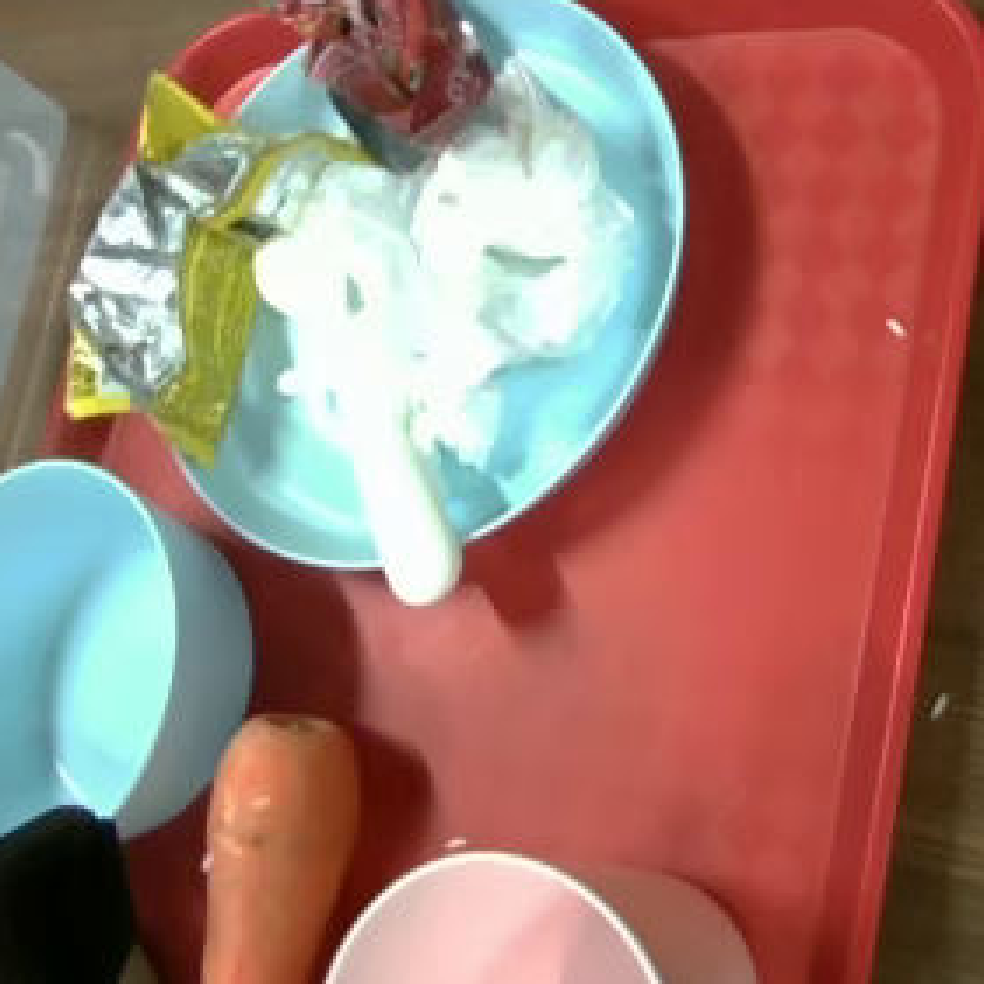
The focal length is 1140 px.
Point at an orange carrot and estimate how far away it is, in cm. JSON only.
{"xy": [288, 782], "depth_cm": 28.9}
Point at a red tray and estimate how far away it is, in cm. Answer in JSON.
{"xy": [639, 705], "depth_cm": 29.5}
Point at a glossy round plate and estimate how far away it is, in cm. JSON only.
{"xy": [278, 477], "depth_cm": 35.5}
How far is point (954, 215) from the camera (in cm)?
28.2
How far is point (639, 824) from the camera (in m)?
0.287
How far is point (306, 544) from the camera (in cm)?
33.4
